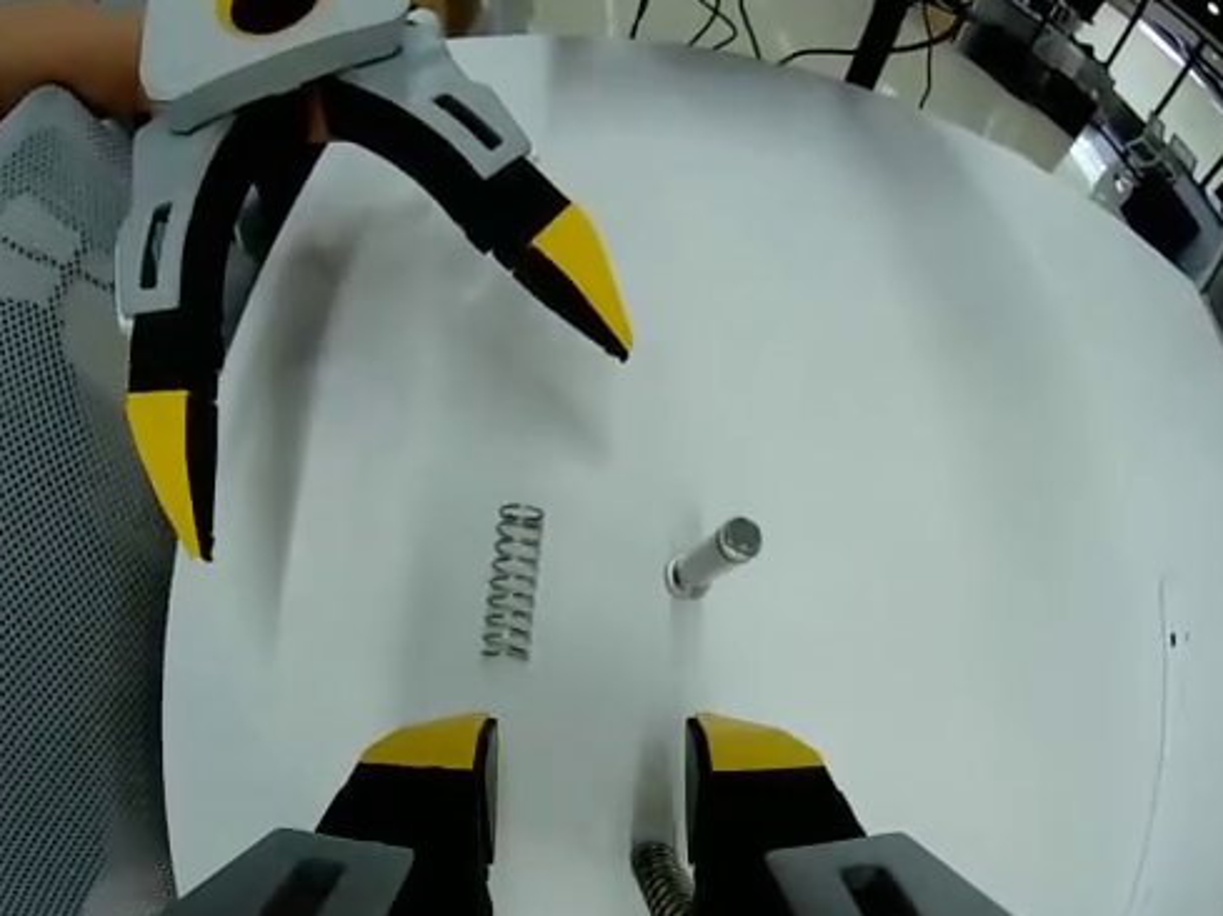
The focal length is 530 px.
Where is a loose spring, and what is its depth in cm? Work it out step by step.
Location: (511, 579)
Opposite edges: (504, 658), (520, 504)
Size in pixels = sqrt((520 - 504)**2 + (658 - 504)**2) = 155 px
Physical size ~ 5.4 cm
Distance from the camera = focal length * physical size / size in pixels = 530 * 5.4 / 155 = 18.5 cm
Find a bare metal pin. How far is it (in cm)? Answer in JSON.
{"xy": [716, 559], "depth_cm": 13.2}
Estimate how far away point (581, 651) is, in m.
0.172
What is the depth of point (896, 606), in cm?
17.8
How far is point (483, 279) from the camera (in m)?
0.222
